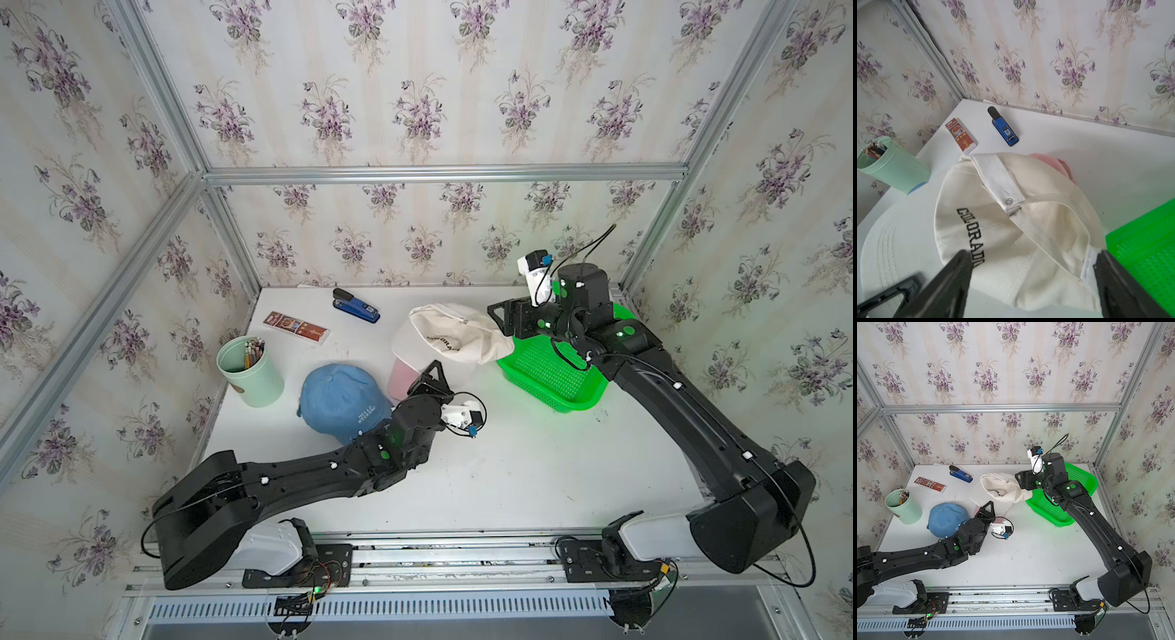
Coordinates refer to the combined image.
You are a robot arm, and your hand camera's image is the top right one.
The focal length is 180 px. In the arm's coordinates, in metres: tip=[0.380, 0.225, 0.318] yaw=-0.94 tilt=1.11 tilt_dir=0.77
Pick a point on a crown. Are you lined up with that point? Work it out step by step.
Crown: at (1007, 234)
Spot straight below the gripper: (1074, 286)
Error right in the image ≈ -0.057 m
Error up in the image ≈ 0.040 m
Image right, in the arm's axes = (cos(yaw), sin(yaw)) = (cos(-0.94), sin(-0.94)) = (0.590, -0.808)
Image up, in the arm's axes = (-sin(yaw), cos(yaw)) = (0.808, 0.590)
Move = error right * image right + error up * image up = -0.057 * (0.590, -0.808) + 0.040 * (0.808, 0.590) = (-0.001, 0.070) m
Goal = tip + move = (0.380, 0.225) + (-0.001, 0.070) = (0.379, 0.295) m
Length of the move = sqrt((-0.001)^2 + 0.070^2) = 0.070 m
Lined up (within 0.02 m)? 0.070 >= 0.02, so no
